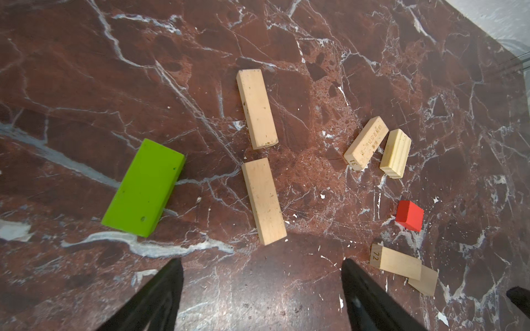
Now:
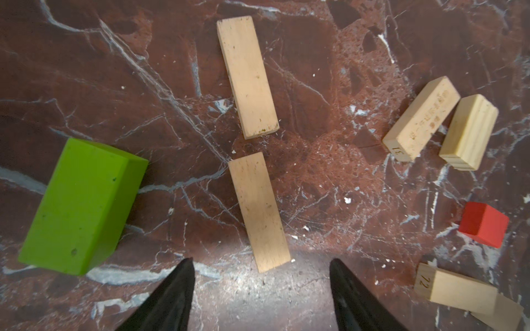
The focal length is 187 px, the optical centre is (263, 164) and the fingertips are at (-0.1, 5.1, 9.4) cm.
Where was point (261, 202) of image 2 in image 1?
[266, 192]
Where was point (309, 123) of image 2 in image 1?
[295, 141]
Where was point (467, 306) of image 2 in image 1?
[404, 273]
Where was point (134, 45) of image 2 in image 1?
[179, 79]
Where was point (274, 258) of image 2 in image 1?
[275, 233]
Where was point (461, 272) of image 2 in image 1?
[399, 251]
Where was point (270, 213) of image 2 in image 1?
[273, 200]
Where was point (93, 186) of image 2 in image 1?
[159, 172]
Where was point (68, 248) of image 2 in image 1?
[138, 216]
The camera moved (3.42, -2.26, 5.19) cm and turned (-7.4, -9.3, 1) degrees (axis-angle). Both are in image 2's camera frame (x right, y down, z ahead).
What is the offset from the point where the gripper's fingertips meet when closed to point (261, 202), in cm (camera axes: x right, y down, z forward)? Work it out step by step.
Same point in image 1: (266, 192)
Lens distortion: small
Corrected for the turn = (266, 192) rotated by (7.4, 9.3, -1) degrees = (297, 168)
Parallax in x = 297 - 261 = 36 px
Pixels from centre = 297 - 263 = 34 px
Depth = (focal length * move right - pixels from centre * move ahead) / parallax = (187 * 3.42 - 34 * 5.19) / 36 = (639.54 - 176.46) / 36 = 463.08 / 36 = 12.9 cm
Right of the camera ≈ -0.2 cm
Down from the camera ≈ 2.4 cm
From the fingertips = (right, down, depth) - fingertips = (-0.2, 2.4, 12.9) - (-0.1, 5.1, 9.4) = (-0.1, -2.7, 3.5) cm
Is that point where the fingertips would close? no
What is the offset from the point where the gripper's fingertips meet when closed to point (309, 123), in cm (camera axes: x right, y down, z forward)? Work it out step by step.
Same point in image 1: (295, 141)
Lens distortion: small
Corrected for the turn = (295, 141) rotated by (7.4, 9.3, -1) degrees = (328, 113)
Parallax in x = 328 - 309 = 19 px
Pixels from centre = 328 - 263 = 65 px
Depth = (focal length * move right - pixels from centre * move ahead) / parallax = (187 * 3.42 - 65 * 5.19) / 19 = (639.54 - 337.35) / 19 = 302.19 / 19 = 15.9 cm
Right of the camera ≈ 3.8 cm
Down from the camera ≈ -3.3 cm
From the fingertips = (right, down, depth) - fingertips = (3.8, -3.3, 15.9) - (-0.1, 5.1, 9.4) = (3.9, -8.4, 6.5) cm
Is that point where the fingertips would close? no
